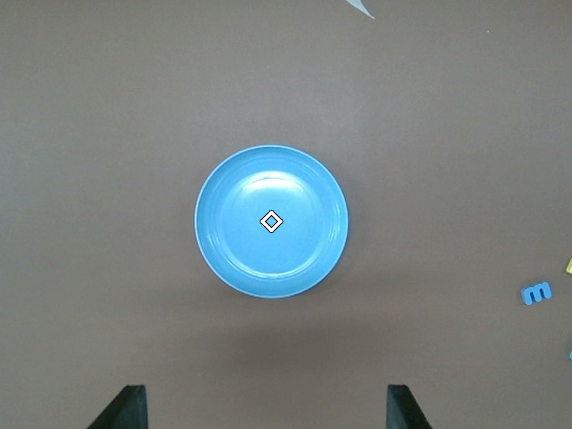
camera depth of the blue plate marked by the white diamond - 544mm
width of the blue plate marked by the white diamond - 199mm
